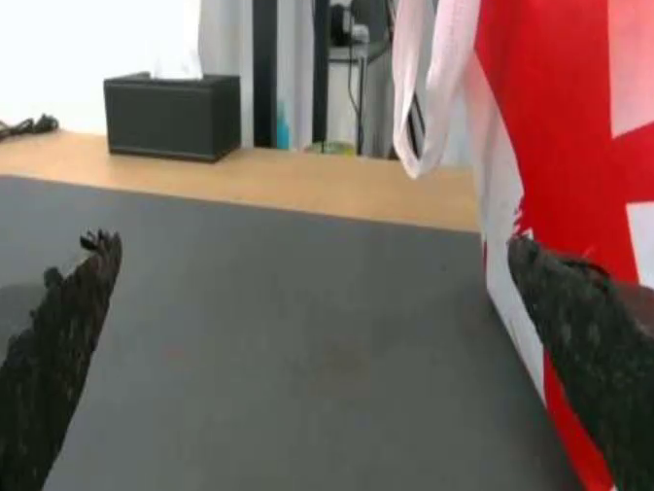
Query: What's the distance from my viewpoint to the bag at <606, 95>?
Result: 20.6 cm
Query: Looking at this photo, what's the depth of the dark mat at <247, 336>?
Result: 35.9 cm
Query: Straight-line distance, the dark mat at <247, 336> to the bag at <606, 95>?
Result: 25.3 cm
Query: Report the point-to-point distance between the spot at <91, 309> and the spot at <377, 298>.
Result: 32.9 cm
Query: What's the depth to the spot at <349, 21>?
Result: 210.5 cm
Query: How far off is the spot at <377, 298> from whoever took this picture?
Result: 41.8 cm
